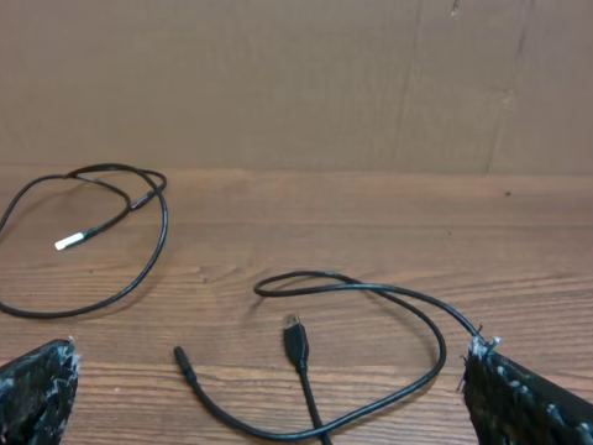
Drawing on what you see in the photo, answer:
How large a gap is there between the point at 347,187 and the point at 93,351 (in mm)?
387

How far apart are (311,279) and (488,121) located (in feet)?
1.295

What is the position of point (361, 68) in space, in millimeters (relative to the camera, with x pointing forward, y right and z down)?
(559, 89, -213)

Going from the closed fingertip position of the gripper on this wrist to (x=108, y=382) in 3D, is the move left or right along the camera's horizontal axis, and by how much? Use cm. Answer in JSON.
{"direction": "left", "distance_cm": 13.0}

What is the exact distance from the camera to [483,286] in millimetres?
391

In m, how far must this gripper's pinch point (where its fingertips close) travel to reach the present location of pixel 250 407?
0.199

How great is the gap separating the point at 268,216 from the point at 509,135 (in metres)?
0.390

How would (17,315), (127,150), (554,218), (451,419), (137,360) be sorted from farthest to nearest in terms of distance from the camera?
(127,150) → (554,218) → (17,315) → (137,360) → (451,419)

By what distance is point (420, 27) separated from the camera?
53.7 cm

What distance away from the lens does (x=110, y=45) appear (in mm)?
534

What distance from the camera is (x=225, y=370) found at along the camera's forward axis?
11.61 inches

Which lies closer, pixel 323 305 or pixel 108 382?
pixel 108 382

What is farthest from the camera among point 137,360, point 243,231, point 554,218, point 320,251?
point 554,218

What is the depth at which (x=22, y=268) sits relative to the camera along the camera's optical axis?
1.269 feet

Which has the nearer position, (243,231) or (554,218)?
(243,231)

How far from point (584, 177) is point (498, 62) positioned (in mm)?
232

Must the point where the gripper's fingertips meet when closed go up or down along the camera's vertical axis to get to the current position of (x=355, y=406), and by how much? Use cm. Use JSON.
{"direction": "down", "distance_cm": 9.1}

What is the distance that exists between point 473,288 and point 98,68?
21.67 inches

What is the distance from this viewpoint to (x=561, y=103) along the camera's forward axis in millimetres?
589

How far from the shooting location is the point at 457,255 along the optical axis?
435 mm

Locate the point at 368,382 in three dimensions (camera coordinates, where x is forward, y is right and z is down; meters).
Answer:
(0.291, 0.052, 0.115)

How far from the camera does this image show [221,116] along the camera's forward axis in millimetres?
585

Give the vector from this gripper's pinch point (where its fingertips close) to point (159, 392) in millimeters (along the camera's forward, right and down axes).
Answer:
(181, -90, 85)

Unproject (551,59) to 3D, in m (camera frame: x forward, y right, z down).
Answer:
(0.560, 0.347, -0.222)

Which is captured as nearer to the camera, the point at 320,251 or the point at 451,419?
the point at 451,419

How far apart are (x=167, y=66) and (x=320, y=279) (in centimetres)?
37.6

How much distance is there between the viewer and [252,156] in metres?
0.615
